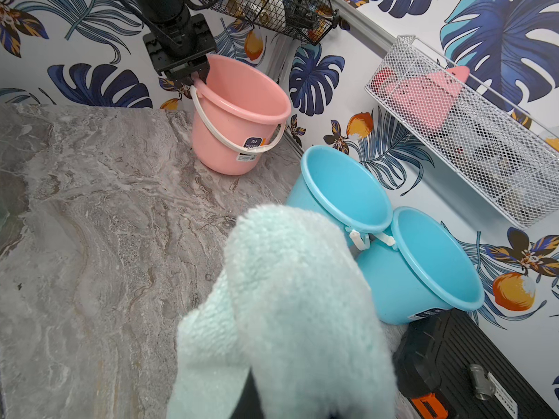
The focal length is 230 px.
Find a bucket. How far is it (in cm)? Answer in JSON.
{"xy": [227, 103], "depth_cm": 44.4}
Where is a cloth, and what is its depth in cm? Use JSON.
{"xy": [292, 281], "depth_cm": 6.4}
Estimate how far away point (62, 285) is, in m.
0.328
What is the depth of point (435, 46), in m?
0.528
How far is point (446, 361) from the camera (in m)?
0.450
